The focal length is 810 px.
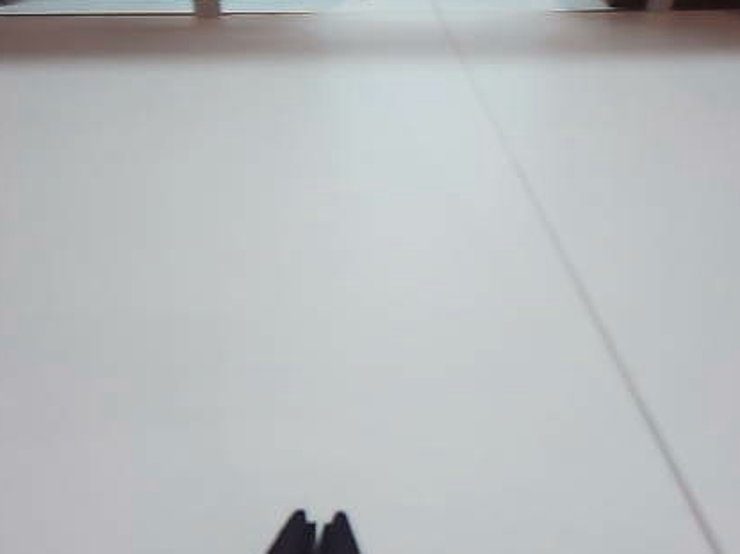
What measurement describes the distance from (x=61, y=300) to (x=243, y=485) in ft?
0.46

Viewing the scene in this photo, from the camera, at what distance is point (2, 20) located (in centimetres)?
67.2

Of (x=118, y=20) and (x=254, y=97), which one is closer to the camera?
(x=254, y=97)

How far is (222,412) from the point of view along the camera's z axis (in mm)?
311

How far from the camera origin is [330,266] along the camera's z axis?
1.279ft

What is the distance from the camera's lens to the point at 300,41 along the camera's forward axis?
645 millimetres

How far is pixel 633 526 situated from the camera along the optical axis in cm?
27.1

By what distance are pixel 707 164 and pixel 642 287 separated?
0.15m

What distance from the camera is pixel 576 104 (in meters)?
0.55

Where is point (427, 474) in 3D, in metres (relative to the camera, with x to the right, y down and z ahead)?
(0.020, 0.069, 0.288)

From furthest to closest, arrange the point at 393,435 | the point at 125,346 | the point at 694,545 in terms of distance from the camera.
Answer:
1. the point at 125,346
2. the point at 393,435
3. the point at 694,545

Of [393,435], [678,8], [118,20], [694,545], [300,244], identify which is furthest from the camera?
[678,8]

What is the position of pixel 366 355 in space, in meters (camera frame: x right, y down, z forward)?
(-0.001, 0.032, 0.338)

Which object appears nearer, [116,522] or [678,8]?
[116,522]

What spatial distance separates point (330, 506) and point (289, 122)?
0.997 ft

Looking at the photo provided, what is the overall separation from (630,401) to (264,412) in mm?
142

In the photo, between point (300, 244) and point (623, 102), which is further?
point (623, 102)

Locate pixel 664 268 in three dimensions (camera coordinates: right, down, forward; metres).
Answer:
(0.144, -0.004, 0.392)

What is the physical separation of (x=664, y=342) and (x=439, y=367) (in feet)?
0.33

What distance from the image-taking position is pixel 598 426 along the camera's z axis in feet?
1.01

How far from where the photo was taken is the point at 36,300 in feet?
1.20

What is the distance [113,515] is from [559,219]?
26.4cm

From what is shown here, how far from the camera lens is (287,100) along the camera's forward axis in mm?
551
